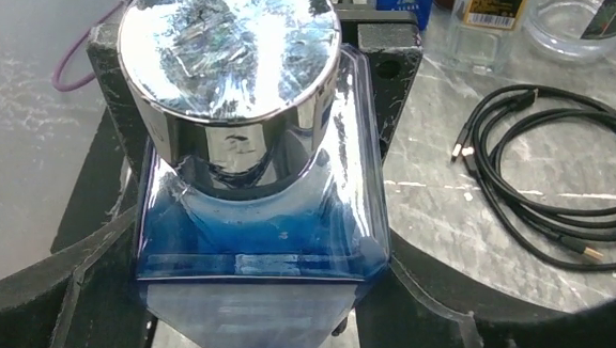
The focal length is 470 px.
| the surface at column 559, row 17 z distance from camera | 476 millimetres |
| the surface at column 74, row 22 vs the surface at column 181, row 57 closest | the surface at column 181, row 57 |
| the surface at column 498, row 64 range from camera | 486 millimetres |
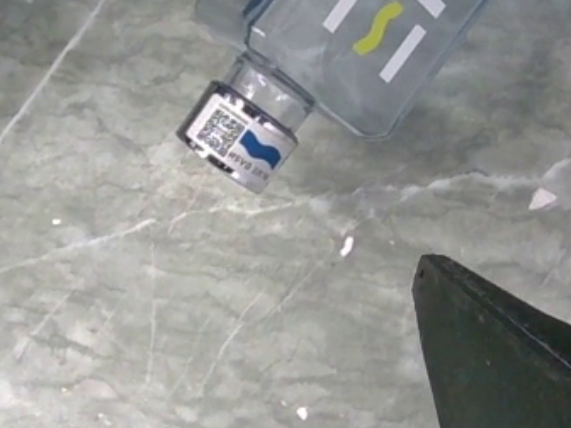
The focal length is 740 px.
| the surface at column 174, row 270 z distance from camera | 311 millimetres |
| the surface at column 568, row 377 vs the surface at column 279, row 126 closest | the surface at column 568, row 377 |
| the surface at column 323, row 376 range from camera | 296 millimetres |
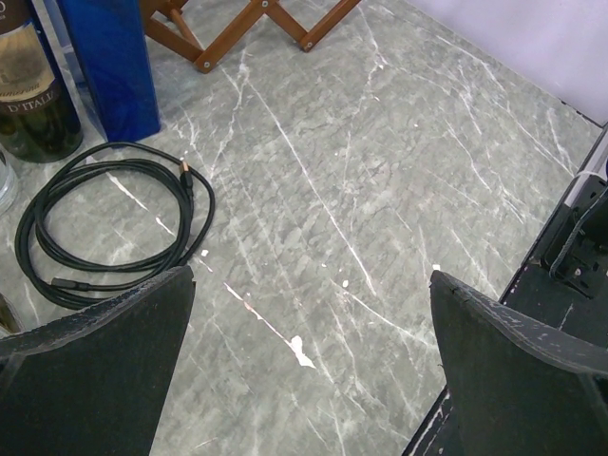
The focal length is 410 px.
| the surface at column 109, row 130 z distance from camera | 436 millimetres |
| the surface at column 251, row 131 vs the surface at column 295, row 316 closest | the surface at column 295, row 316 |
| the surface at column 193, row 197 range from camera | 436 millimetres |
